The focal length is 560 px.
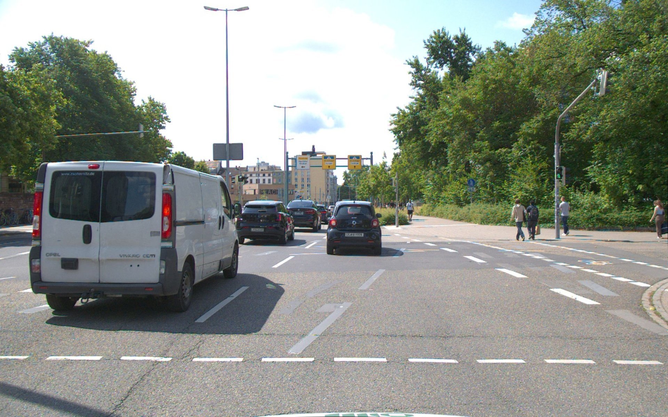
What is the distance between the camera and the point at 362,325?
23.0 ft

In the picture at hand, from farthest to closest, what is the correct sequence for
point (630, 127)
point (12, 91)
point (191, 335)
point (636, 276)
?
1. point (630, 127)
2. point (12, 91)
3. point (636, 276)
4. point (191, 335)

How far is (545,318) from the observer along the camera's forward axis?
7.64m

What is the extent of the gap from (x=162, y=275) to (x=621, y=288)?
27.0 ft

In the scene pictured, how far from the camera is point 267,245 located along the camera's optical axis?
1930cm

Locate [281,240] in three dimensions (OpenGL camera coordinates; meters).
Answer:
(-2.04, -1.20, -20.01)

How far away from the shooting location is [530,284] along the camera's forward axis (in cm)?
1070

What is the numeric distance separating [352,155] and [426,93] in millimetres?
15148

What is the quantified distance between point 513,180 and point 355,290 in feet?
96.5

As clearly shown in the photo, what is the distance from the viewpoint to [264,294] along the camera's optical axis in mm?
9290

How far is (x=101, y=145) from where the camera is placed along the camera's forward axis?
5280cm

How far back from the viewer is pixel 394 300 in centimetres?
875

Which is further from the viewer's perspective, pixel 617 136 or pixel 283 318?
pixel 617 136

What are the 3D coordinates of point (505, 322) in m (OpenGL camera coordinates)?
(2.18, -1.47, -7.36)

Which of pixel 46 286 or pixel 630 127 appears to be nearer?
pixel 46 286

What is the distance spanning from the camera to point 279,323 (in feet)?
23.1

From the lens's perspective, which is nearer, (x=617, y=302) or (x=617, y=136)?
(x=617, y=302)

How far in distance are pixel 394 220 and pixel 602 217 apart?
14.7 meters

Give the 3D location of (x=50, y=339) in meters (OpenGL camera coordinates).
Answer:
(-3.13, -1.39, -6.08)

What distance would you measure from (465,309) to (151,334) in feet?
14.3

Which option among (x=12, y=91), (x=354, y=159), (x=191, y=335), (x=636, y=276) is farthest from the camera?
(x=354, y=159)

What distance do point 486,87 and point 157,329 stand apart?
36.2m

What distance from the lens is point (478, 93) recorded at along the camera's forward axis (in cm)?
3898
